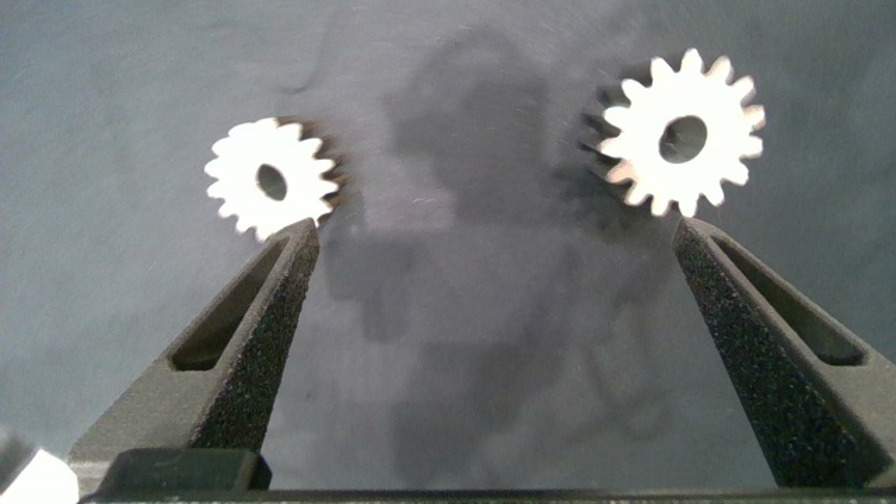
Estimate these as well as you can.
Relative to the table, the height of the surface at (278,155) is 2.4 cm.
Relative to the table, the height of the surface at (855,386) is 11.2 cm.
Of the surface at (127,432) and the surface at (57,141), the surface at (127,432) is higher.
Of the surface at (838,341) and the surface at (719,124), the surface at (838,341) is higher.
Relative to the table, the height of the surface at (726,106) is 2.6 cm.
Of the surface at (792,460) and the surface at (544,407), the surface at (544,407) is lower.
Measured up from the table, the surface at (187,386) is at 11.6 cm.
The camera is 17.5 cm above the table.
